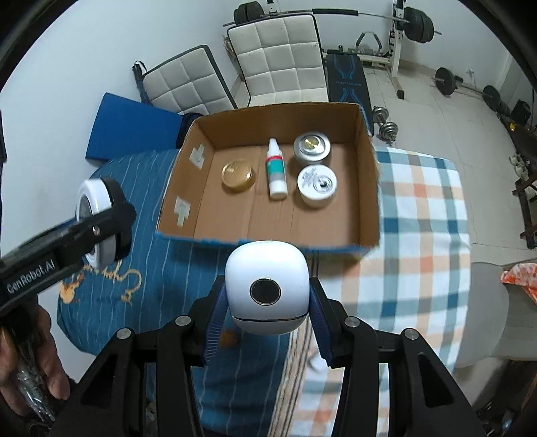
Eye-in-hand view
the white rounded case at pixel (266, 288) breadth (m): 0.04
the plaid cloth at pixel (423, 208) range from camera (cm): 31
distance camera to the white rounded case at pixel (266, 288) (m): 0.10
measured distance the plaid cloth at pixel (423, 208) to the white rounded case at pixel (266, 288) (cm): 37
